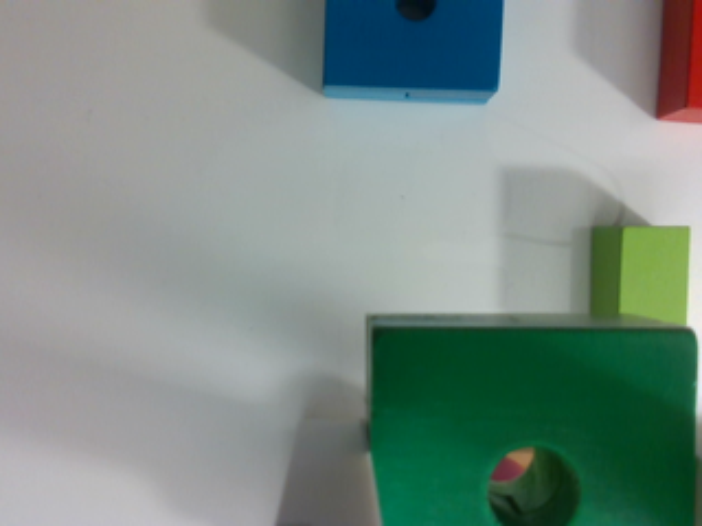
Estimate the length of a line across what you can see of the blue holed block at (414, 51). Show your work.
Physical size ~ 6.9 cm
Edges: (325, 51), (499, 51)
Apparent size = 499 - 325 = 174 px
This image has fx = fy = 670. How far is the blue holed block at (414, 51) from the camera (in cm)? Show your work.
Depth = focal length * physical size / apparent size = 670 * 6.9 / 174 = 26.6 cm
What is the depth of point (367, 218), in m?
0.30
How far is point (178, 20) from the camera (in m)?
0.30
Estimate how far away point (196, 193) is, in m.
0.30
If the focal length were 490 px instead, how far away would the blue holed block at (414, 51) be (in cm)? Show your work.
Depth = focal length * physical size / apparent size = 490 * 6.9 / 174 = 19.4 cm
